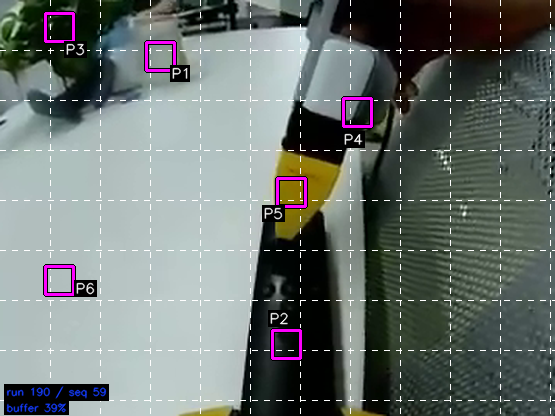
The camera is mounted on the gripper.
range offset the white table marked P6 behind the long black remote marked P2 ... 7 cm.
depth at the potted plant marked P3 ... 43 cm.
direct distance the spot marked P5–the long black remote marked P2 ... 6 cm.
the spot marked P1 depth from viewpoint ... 53 cm.
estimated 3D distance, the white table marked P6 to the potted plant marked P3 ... 52 cm.
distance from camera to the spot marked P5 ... 14 cm.
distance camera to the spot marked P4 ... 11 cm.
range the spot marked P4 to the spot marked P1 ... 54 cm.
